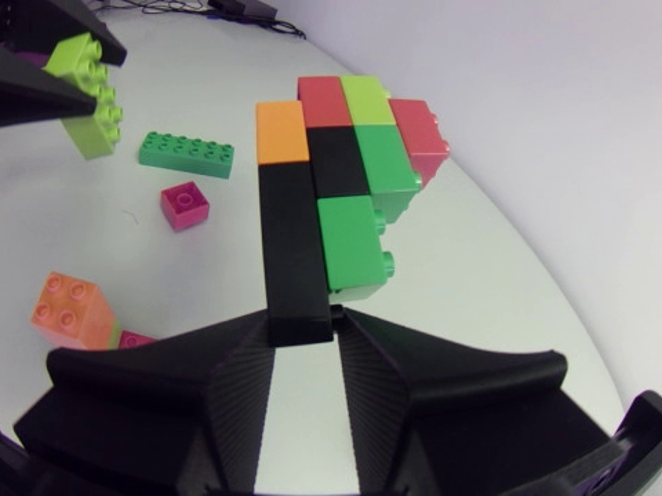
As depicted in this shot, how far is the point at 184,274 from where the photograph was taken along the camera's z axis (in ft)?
0.72

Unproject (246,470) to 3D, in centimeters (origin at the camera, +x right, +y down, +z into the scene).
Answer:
(-2.4, 6.7, 7.4)

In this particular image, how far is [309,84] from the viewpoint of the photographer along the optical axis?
0.462 ft

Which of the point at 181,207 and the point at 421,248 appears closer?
the point at 181,207

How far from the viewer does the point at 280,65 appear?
1.770ft

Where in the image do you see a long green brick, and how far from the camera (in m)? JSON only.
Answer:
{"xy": [188, 153], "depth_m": 0.270}

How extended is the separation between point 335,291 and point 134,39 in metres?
0.65

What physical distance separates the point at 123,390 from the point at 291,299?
0.234ft

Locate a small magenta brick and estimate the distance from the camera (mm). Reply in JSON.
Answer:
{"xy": [184, 205], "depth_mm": 232}

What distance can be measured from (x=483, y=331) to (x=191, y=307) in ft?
0.97

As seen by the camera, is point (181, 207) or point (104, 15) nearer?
point (181, 207)

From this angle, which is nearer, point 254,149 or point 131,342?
point 131,342

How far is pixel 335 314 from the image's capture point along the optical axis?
0.373 ft

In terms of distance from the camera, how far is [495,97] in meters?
0.47

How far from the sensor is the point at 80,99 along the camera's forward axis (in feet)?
0.28

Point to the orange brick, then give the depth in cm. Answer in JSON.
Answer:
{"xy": [73, 310], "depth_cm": 10.8}

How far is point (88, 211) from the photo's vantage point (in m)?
0.21

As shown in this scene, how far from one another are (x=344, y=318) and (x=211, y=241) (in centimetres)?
17.5

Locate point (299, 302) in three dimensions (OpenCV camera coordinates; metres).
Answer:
(-0.011, 0.019, 0.108)

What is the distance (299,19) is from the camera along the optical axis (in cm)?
74.2

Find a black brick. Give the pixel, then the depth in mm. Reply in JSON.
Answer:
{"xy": [294, 234], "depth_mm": 115}
